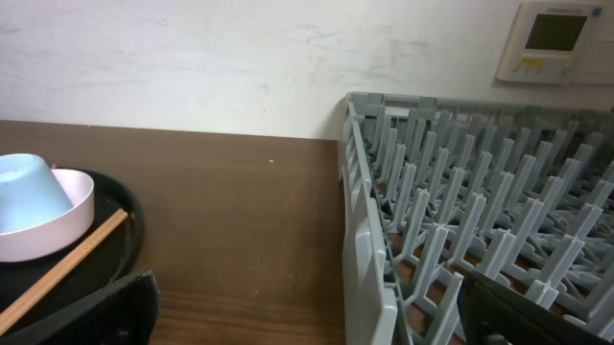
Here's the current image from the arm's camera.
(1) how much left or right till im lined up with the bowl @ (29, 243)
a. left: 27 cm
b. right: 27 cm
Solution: a
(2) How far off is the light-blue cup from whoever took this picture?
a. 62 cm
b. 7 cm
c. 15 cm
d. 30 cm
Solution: d
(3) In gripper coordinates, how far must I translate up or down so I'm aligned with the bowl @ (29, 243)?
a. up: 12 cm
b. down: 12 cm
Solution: b
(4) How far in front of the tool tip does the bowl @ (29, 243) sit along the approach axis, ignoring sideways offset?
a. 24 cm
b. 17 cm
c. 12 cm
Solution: b
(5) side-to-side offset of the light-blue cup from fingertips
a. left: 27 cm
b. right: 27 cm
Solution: a
